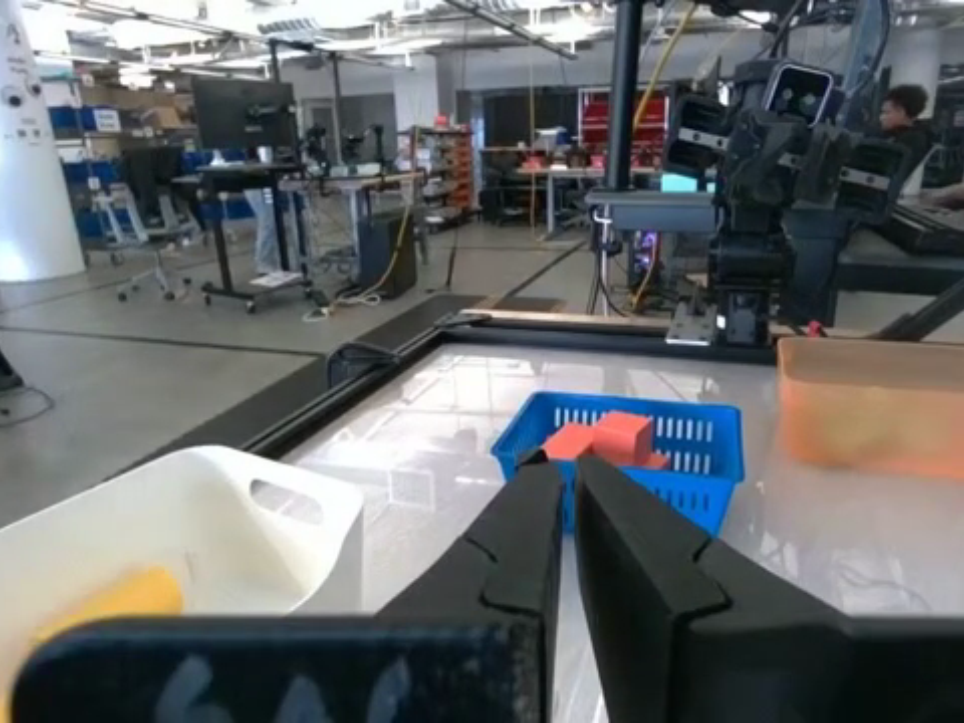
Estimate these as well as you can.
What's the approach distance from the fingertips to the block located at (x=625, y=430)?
11.5 in
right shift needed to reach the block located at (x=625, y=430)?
Yes
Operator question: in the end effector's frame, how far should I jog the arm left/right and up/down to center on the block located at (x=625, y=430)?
2.6 in to the right; 5.1 in down
